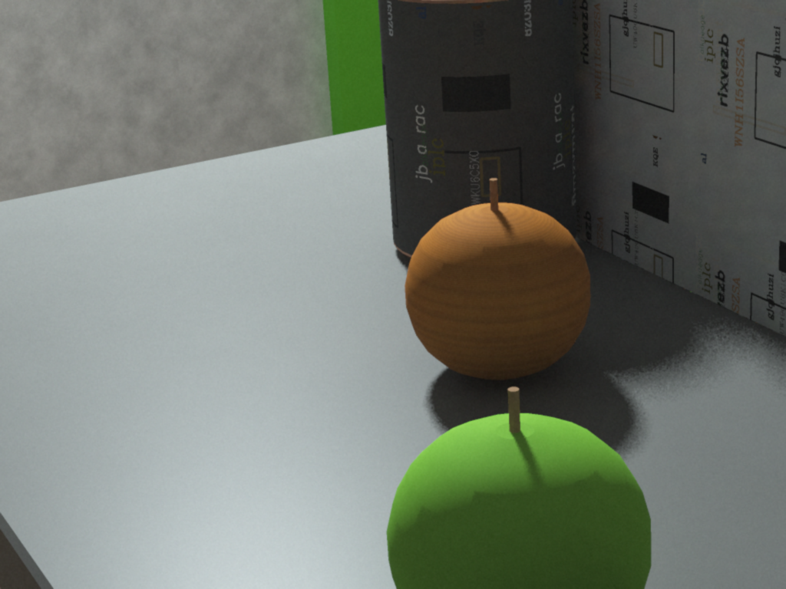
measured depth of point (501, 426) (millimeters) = 358
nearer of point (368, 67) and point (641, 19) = point (641, 19)
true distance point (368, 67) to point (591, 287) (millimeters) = 2956
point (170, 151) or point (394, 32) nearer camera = point (394, 32)
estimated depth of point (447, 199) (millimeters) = 601
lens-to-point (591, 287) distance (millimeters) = 591
